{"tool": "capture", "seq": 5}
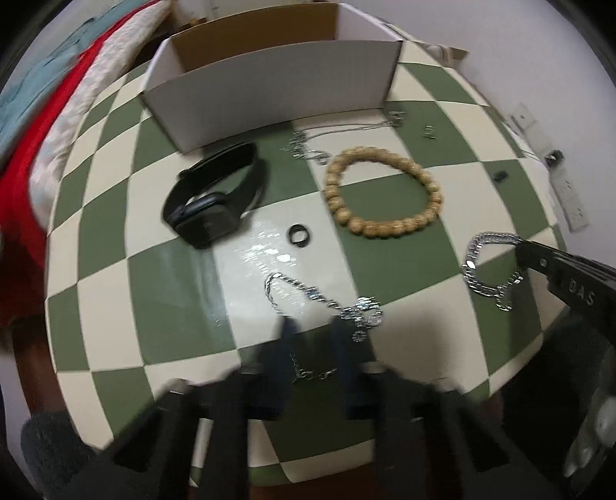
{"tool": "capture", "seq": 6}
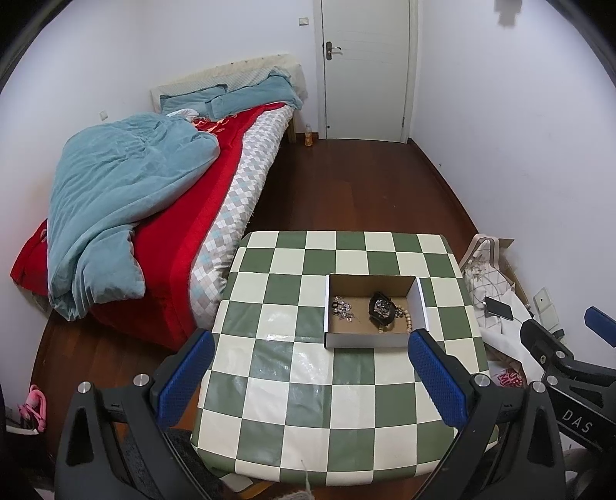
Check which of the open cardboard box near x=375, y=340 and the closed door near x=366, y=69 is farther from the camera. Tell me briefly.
Probably the closed door.
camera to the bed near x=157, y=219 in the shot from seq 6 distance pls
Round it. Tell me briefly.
It's roughly 24 inches from the lens.
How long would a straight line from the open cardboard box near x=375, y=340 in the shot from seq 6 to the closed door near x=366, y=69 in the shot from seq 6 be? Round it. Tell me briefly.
89 inches or so.
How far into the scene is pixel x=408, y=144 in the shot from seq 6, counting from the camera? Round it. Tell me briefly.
84 inches.
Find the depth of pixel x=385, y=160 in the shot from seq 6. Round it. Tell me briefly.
Depth: 72 inches.
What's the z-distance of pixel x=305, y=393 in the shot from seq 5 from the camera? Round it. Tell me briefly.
Its depth is about 5 inches.
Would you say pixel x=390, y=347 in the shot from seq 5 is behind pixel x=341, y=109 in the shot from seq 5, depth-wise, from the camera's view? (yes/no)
No.
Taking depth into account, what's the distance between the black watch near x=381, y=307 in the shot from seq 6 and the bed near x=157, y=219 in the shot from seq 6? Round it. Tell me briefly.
Close to 26 inches.
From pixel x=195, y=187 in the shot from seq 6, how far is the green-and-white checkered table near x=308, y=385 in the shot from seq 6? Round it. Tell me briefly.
They're about 28 inches apart.
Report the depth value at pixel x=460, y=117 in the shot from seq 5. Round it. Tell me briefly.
Looks like 7 inches.
